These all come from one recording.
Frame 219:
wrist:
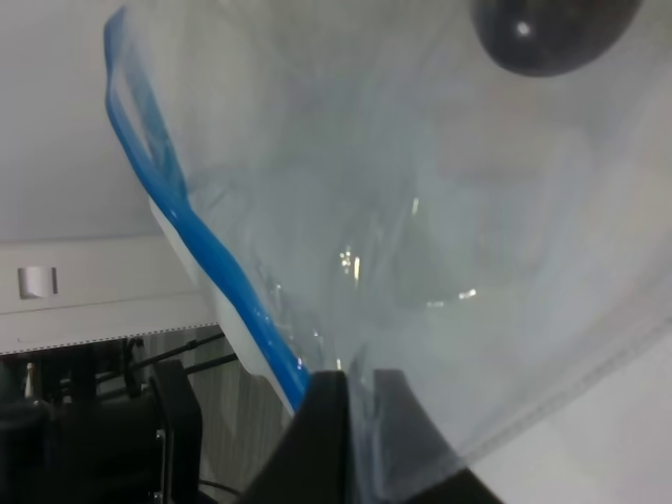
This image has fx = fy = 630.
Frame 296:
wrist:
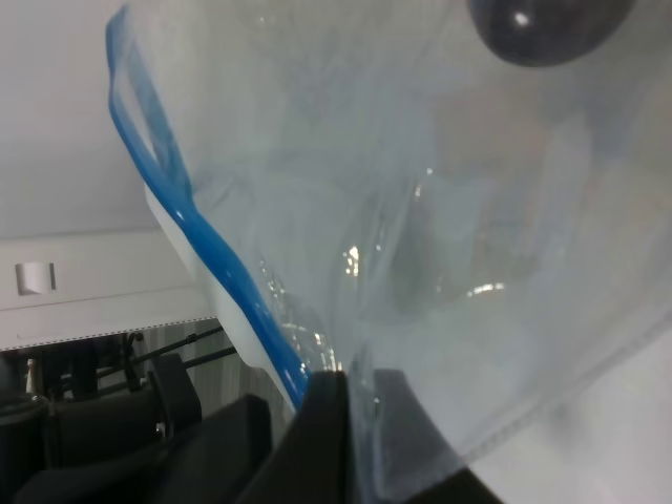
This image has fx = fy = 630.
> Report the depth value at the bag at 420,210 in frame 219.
around 31.6 centimeters
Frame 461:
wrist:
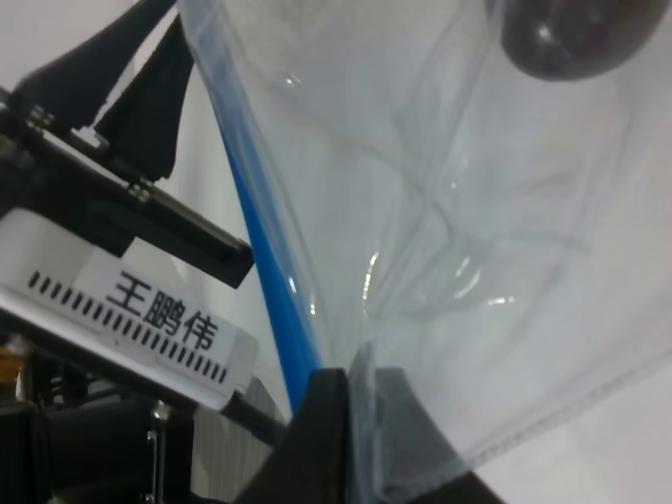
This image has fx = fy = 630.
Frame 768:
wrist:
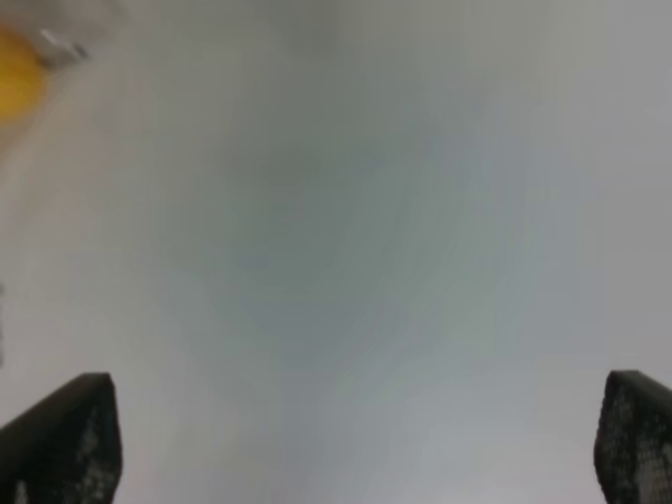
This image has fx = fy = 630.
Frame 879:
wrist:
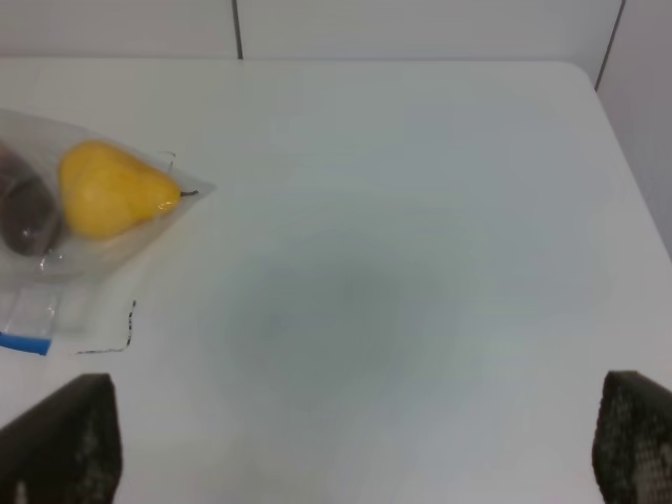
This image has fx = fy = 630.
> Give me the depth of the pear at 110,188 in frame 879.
around 49.5 centimeters
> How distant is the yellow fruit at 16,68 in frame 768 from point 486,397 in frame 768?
around 26.1 centimeters
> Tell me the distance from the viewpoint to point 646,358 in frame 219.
around 21.7 centimeters
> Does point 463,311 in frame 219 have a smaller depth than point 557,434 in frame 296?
no
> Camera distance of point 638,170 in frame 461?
around 19.6 centimeters
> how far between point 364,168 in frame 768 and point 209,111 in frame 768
around 7.9 centimeters
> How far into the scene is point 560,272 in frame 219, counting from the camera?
around 25.6 centimeters
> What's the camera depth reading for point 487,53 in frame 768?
around 30.3 centimeters
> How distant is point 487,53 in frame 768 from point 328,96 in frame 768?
around 7.8 centimeters
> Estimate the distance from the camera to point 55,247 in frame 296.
around 144.1 centimeters
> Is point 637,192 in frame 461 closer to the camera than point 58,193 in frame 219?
yes
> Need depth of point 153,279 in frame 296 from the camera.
around 146.7 centimeters
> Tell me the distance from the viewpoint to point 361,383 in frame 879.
around 43.4 centimeters
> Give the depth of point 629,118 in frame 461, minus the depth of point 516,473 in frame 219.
-6.6 centimeters
